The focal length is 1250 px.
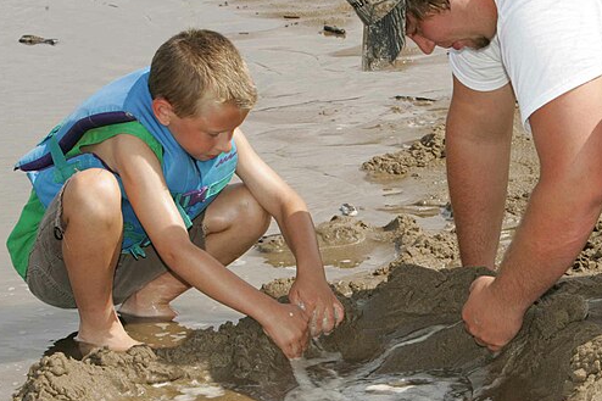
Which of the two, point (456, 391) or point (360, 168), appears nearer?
point (456, 391)

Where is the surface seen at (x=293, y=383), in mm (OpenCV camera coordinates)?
(-22, 499, 3404)

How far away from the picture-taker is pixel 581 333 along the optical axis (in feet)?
10.1

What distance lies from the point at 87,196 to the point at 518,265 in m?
1.25

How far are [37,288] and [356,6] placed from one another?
1314 mm

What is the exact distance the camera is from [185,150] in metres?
3.57

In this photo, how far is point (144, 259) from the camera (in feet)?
12.6

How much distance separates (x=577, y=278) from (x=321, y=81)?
2895 millimetres

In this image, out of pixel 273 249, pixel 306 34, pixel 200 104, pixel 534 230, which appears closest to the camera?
pixel 534 230

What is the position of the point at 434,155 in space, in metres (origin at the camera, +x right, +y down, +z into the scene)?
(0.54, -0.18, 5.03)

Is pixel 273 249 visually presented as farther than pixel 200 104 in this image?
Yes

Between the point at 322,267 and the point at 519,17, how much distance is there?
3.68ft

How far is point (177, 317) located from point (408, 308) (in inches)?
30.9

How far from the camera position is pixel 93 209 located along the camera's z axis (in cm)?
348

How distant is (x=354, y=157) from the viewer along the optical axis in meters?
5.15

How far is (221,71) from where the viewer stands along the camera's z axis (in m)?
3.46

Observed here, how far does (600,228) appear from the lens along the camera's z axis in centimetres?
410

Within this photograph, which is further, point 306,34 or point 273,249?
point 306,34

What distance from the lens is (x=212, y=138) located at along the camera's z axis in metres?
3.50

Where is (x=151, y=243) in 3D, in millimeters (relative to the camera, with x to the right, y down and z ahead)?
(-438, 126, 3694)

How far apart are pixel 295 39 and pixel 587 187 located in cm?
457

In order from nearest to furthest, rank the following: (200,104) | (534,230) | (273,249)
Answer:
1. (534,230)
2. (200,104)
3. (273,249)

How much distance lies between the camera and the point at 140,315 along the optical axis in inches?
154
